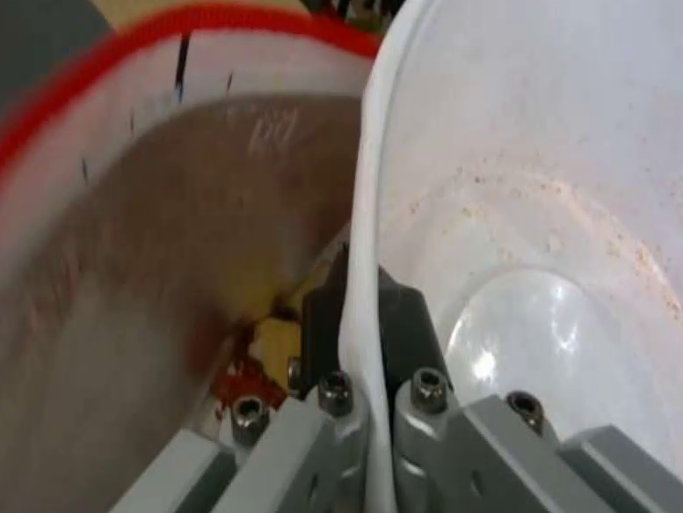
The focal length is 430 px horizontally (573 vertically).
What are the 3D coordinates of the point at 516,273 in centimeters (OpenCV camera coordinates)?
(8.2, 0.6, 20.5)

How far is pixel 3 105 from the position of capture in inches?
14.20

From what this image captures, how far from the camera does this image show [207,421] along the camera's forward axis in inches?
13.68

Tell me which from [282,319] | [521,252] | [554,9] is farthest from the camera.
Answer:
[282,319]

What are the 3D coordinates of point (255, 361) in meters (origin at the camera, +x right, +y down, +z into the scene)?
(-0.076, 0.069, 0.371)

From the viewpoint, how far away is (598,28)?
18.4cm

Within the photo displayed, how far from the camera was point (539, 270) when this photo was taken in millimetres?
207

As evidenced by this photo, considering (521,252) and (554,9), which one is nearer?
(554,9)

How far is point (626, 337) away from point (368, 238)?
0.517 ft

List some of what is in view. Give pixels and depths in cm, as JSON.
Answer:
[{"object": "bowl", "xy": [579, 227], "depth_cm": 21.1}]

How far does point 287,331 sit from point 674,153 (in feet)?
0.917

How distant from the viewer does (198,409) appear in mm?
348

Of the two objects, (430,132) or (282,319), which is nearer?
(430,132)

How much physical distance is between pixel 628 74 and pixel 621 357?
0.311 ft

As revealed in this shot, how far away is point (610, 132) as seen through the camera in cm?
20.2

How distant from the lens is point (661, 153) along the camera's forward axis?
0.200 m

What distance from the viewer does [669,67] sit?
187 mm

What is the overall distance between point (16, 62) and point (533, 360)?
18.13 inches
